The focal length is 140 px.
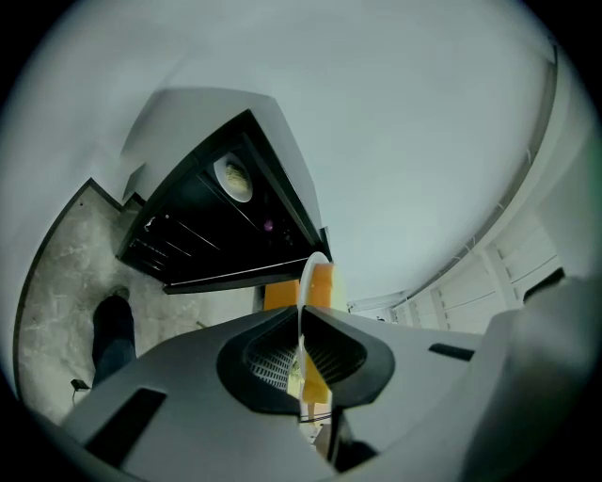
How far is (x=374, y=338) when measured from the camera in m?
0.058

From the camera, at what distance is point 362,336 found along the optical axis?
6.2 cm

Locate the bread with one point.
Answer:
(324, 281)

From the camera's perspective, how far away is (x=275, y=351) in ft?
0.265

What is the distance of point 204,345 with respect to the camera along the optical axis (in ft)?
0.169

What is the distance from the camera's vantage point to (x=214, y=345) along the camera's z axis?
0.170 ft

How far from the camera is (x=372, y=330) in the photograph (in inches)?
2.54

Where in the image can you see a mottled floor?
(56, 281)

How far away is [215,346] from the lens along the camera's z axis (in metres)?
0.051

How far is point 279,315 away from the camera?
9.3cm
